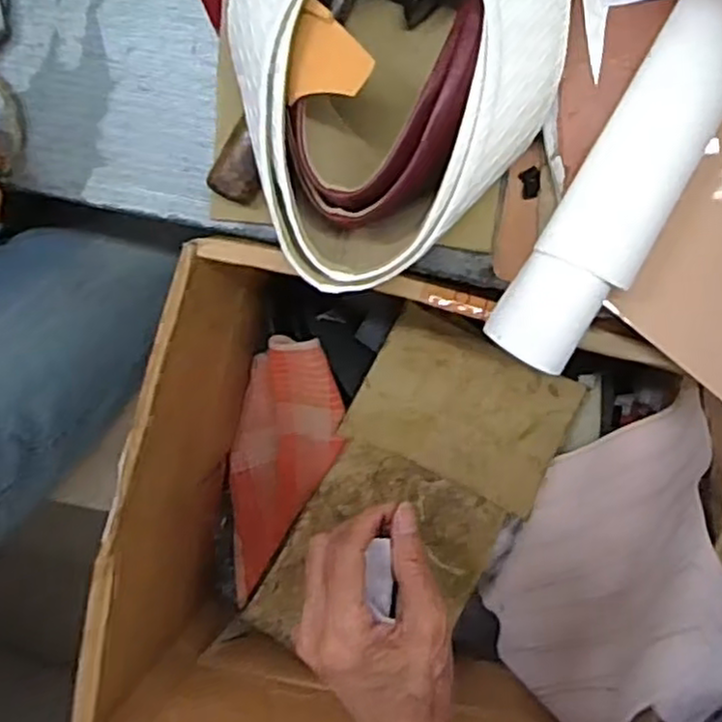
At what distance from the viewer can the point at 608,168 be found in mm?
332

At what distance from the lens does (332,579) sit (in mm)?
356

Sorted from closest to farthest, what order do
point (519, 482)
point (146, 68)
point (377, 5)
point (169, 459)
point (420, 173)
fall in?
point (420, 173), point (377, 5), point (146, 68), point (169, 459), point (519, 482)

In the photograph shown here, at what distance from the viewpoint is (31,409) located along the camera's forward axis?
658mm

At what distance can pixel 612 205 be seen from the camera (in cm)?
32.8

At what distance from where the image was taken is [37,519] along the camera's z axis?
1225 millimetres

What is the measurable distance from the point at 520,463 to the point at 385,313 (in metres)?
0.17

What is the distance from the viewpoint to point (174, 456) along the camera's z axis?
52.8 cm

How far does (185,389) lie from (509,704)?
13.67 inches

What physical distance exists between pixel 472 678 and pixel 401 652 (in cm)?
28.6

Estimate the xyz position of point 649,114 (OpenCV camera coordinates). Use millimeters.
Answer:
(145, -124, 321)

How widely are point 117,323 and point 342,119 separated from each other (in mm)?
309

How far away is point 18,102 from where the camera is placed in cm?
47.2

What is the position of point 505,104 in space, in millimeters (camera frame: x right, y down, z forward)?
(74, -131, 337)

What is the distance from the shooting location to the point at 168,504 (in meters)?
0.55

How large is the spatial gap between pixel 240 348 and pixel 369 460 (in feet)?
0.44

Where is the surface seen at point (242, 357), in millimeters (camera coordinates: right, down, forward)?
(-85, -8, 590)

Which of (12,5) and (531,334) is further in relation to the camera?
(12,5)

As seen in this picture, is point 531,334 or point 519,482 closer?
point 531,334

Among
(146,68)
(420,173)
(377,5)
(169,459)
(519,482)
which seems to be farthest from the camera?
(519,482)

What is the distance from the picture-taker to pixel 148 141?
460 mm

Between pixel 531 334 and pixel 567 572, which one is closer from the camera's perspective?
pixel 531 334

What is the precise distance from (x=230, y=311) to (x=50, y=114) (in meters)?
0.17
